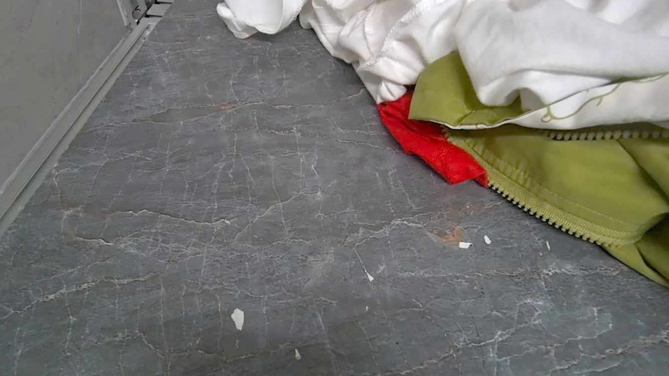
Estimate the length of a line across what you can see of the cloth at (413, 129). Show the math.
True span ≈ 7.7 cm
Edge pixels: (387, 102), (463, 181)
Apparent span = √((463 − 387)² + (181 − 102)²) = 110 px
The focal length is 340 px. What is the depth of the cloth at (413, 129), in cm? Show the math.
Depth = focal length × true span ÷ apparent span = 340 × 7.7 ÷ 110 = 23.8 cm
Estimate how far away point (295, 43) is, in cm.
31.0
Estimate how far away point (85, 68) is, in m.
0.349
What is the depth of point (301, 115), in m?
0.255
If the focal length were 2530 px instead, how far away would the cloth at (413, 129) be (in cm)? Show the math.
Depth = focal length × true span ÷ apparent span = 2530 × 7.7 ÷ 110 = 177.1 cm
